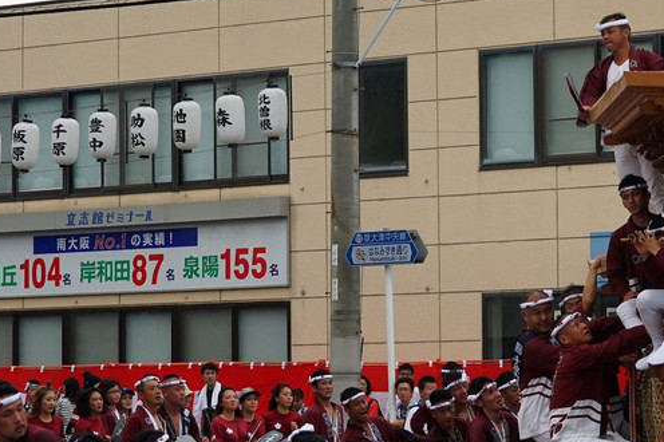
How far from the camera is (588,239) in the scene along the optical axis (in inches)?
1069

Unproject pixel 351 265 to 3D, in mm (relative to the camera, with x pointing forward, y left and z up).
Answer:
(18198, -197, -454)

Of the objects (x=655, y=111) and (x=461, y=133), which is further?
(x=461, y=133)

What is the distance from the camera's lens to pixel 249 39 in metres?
30.5

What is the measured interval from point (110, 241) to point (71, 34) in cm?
382

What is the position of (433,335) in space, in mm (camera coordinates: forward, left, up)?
(28611, -1612, -1827)

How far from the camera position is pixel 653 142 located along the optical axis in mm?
12736

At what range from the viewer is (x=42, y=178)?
33.5 metres

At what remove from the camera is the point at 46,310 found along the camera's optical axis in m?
33.0

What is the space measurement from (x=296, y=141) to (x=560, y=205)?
4.98m

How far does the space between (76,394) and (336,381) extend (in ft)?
11.0

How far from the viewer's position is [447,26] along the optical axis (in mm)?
28691

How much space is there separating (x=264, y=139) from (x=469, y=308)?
4918mm

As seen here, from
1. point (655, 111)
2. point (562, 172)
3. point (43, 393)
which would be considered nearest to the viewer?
point (655, 111)

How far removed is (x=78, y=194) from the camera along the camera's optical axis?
32934mm

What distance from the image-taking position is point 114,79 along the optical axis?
105ft

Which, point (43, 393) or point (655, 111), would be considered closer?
point (655, 111)

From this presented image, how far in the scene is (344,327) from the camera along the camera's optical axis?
18.5 m

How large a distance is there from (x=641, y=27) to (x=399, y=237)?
10.6 metres

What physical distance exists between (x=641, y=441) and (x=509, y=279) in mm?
14977

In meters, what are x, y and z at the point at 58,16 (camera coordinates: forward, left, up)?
(33.05, 4.97, 3.71)

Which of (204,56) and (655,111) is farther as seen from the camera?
(204,56)

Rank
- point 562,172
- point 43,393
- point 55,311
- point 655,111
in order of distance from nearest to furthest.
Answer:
point 655,111, point 43,393, point 562,172, point 55,311
